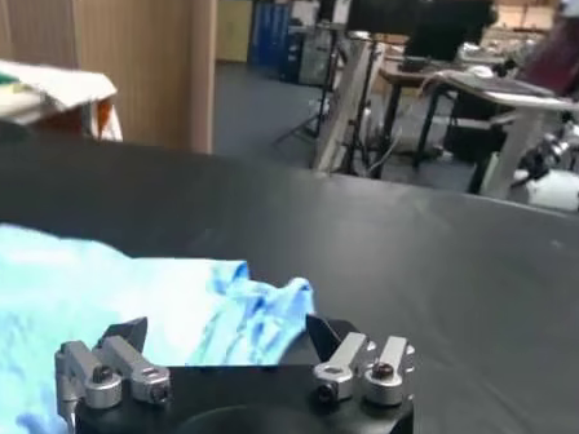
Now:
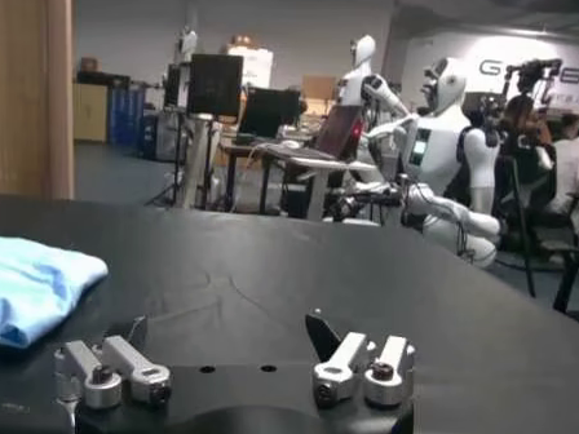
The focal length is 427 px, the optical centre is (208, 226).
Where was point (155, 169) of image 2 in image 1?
[299, 95]
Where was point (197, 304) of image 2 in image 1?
hidden
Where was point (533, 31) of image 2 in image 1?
out of view
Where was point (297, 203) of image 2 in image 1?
[472, 143]
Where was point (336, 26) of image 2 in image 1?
out of view
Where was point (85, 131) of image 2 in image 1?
[227, 50]
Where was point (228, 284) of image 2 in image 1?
[444, 343]
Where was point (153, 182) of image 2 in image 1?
[295, 110]
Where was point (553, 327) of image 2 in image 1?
out of view
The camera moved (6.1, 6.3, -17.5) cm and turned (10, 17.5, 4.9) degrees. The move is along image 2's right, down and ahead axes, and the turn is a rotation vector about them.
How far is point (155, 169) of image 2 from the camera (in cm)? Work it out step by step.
Same point in image 1: (299, 95)
Lens distortion: small
With the camera's turn undone = (299, 95) rotated by (-10, -17.5, -4.9) degrees = (158, 173)
Parallax in y = 173 - 169 = 4 px, too small to triangulate
Estimated depth: about 558.0 cm
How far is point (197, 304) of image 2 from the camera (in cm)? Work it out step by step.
Same point in image 1: hidden, so can't triangulate
Estimated depth: about 45.8 cm
